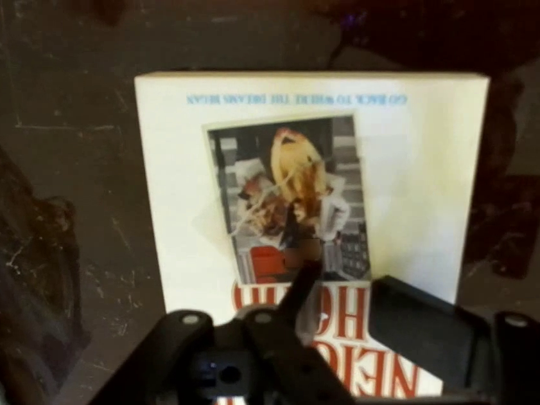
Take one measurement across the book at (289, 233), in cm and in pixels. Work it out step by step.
Real size ≈ 10.0 cm
Edges: (153, 232), (464, 236)
Apparent size = √((464 - 153)² + (236 - 232)²) = 311 px
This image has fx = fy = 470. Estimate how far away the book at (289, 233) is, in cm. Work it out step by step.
Depth = focal length × real size / apparent size = 470 × 10.0 / 311 = 15.1 cm
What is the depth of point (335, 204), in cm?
14.3
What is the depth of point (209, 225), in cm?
15.7
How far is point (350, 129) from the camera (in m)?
0.13
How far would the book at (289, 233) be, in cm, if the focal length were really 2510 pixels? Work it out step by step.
Depth = focal length × real size / apparent size = 2510 × 10.0 / 311 = 80.7 cm
